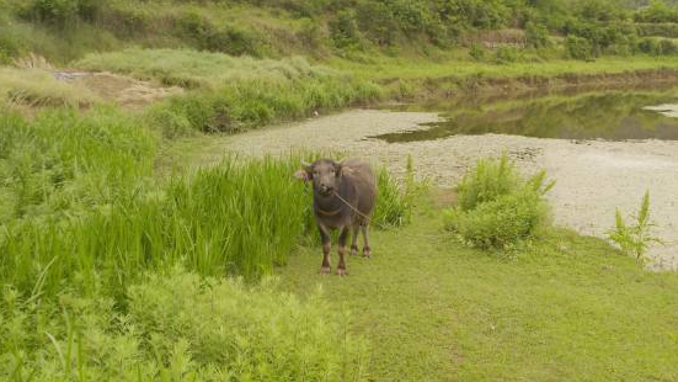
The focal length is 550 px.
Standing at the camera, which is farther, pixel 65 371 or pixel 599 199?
pixel 599 199

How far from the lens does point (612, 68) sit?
35864mm

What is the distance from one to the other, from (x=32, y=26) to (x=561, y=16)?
43.6 metres

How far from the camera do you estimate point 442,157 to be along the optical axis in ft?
38.2

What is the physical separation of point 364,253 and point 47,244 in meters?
3.04

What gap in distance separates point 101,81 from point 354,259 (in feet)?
38.7

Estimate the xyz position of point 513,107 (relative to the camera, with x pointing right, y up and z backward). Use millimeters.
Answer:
(7005, 3328, -21785)

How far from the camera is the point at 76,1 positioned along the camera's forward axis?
71.6 ft

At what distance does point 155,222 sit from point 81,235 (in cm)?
80

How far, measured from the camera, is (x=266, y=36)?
26.9 metres

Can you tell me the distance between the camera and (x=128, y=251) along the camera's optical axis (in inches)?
156

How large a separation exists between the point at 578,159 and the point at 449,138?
11.5 feet

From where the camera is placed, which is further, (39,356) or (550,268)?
(550,268)

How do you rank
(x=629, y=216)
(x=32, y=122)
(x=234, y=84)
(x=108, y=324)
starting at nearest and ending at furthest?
1. (x=108, y=324)
2. (x=629, y=216)
3. (x=32, y=122)
4. (x=234, y=84)

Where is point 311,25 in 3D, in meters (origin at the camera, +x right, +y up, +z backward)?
(-1.41, 8.73, -29.28)

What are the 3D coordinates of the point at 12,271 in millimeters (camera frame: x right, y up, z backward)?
(-1933, -479, -3371)

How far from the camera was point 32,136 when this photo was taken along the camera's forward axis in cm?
768

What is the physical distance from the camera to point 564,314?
437 cm

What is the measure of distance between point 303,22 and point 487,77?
10.2m

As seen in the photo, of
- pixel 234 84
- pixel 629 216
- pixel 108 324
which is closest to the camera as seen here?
pixel 108 324

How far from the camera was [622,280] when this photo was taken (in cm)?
521

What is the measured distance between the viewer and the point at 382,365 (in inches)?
144

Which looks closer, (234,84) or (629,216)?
(629,216)
